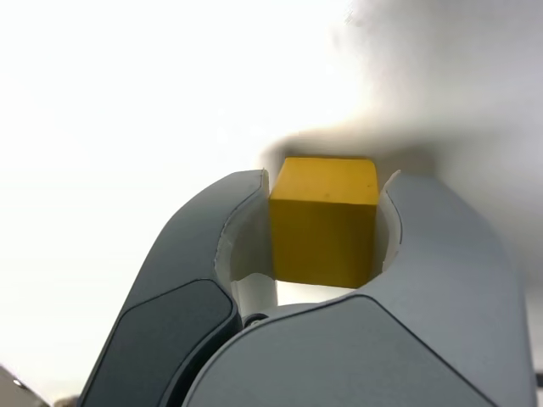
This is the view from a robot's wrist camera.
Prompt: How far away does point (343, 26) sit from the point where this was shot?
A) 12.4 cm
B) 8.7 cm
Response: A

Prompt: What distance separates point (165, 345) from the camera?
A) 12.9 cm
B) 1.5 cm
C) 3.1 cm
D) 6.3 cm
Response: D

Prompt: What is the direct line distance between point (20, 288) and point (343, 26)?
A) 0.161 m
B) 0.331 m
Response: B

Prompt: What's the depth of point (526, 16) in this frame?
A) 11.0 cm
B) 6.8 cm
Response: A

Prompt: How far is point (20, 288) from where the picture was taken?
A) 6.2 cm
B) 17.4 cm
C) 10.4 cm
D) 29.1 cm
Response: D

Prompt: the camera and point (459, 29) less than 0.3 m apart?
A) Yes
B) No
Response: A

